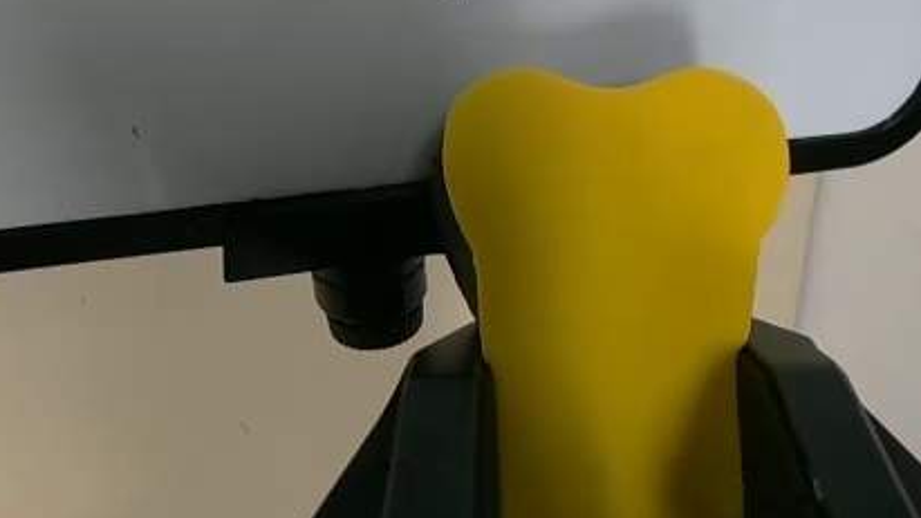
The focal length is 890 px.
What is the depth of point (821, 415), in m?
0.076
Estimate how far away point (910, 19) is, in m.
0.108
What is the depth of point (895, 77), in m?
0.112
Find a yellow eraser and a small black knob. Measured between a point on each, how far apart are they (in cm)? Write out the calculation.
Yellow eraser: pixel (617, 474), depth ~ 8.4 cm
Small black knob: pixel (370, 306), depth ~ 9.9 cm
Gap in the image plane ~ 3.0 cm
Depth gap = 9.9 - 8.4 = 1.5 cm
Total distance = sqrt(gap in the image plane**2 + depth gap**2) = sqrt(3.0**2 + 1.5**2) = 3.4 cm
